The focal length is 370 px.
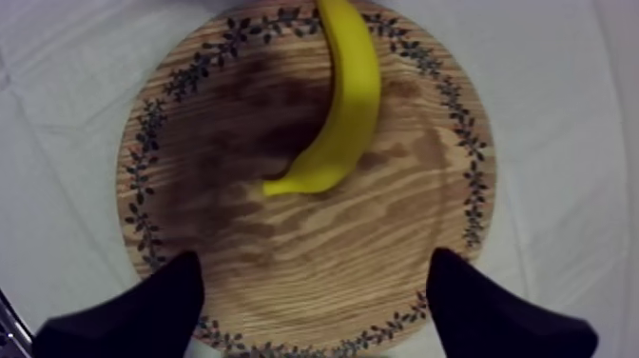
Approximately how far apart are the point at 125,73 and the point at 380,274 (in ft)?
0.850

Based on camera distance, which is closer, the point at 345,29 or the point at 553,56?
the point at 345,29

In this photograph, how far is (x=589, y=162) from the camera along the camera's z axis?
1.113 feet

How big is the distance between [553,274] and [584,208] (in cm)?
8.4

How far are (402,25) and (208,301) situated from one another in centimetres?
26.3

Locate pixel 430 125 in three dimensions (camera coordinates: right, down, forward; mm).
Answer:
(79, -44, 283)

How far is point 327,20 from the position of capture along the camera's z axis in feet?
0.753

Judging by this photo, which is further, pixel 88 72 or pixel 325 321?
pixel 325 321

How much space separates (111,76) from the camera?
0.229m

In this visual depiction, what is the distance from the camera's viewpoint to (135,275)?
26.3 centimetres

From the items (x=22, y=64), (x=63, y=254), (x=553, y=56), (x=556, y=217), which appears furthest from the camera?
(x=556, y=217)

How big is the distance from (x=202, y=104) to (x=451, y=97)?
0.190 meters

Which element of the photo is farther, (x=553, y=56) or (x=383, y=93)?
(x=553, y=56)

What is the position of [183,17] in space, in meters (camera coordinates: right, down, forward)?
(-0.105, -0.117, 0.233)

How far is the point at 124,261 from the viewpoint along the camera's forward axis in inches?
10.22

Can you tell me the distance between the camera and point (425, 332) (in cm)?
33.7

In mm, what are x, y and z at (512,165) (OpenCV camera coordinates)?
(170, -15, 316)

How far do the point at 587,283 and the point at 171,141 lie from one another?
19.66 inches

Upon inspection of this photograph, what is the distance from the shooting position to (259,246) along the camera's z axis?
0.280m

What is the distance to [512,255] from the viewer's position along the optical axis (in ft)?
1.116

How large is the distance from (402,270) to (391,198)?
0.216 feet

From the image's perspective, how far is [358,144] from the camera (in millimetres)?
247

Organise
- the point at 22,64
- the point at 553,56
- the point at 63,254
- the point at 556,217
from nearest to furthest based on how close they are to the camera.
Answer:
the point at 22,64 < the point at 63,254 < the point at 553,56 < the point at 556,217
